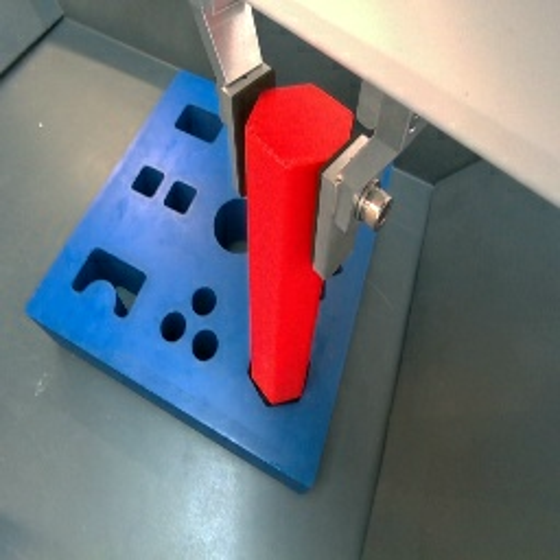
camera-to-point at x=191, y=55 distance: 41.6cm
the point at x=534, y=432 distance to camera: 20.2cm
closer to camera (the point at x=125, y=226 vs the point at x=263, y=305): The point at x=263, y=305
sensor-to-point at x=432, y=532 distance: 21.6cm
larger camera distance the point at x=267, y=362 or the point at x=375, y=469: The point at x=375, y=469
